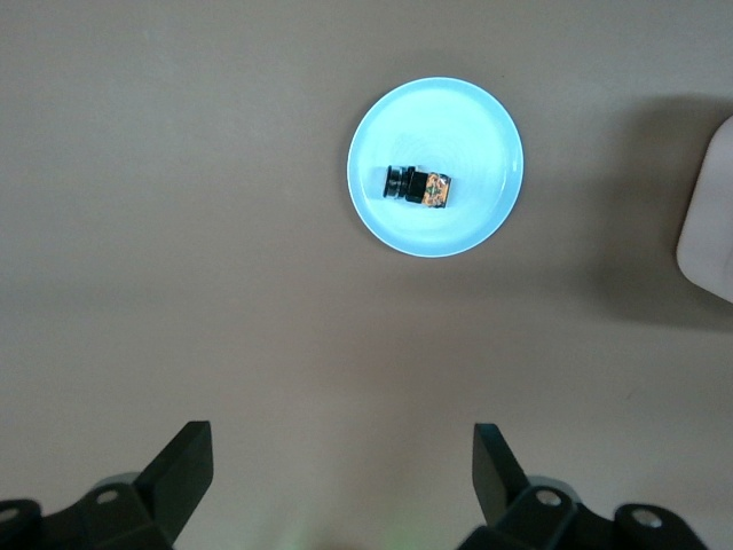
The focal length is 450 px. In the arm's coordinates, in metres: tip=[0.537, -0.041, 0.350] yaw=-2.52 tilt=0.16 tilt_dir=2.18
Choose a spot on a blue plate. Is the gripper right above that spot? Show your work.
Blue plate: at (433, 125)
Where the gripper would land: (361, 255)
Error right in the picture: about 0.080 m
Error up in the picture: about 0.141 m
Picture right, in the arm's axes = (cos(yaw), sin(yaw)) = (cos(-2.52), sin(-2.52)) = (-0.813, -0.582)
Picture up, in the arm's axes = (-sin(yaw), cos(yaw)) = (0.582, -0.813)
Move = error right * picture right + error up * picture up = 0.080 * (-0.813, -0.582) + 0.141 * (0.582, -0.813) = (0.017, -0.161) m
New position = tip + move = (0.537, -0.041) + (0.017, -0.161) = (0.554, -0.202) m
Distance to move = sqrt(0.017^2 + (-0.161)^2) = 0.162 m
Lined up (within 0.02 m)? 0.162 >= 0.02, so no
